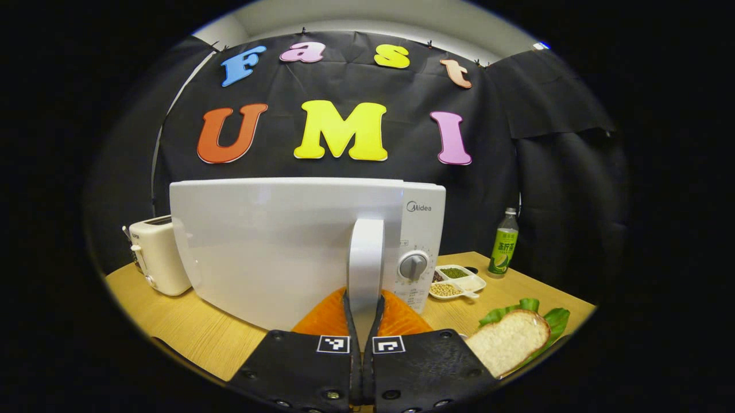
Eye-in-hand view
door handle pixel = [365, 258]
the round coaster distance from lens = no round coaster in this image
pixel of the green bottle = [503, 249]
